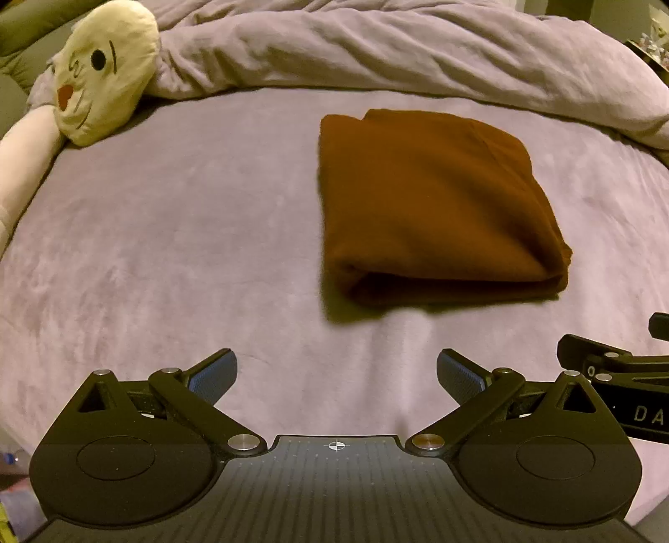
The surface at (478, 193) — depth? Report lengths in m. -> 0.233m or so.
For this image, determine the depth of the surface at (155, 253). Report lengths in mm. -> 278mm from the camera.
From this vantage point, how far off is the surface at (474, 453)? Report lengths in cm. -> Roughly 5.3cm.
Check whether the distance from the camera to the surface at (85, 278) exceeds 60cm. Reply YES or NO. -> NO
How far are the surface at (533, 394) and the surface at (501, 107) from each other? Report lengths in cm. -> Estimated: 51.0cm.
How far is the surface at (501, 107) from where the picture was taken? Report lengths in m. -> Approximately 0.411m.
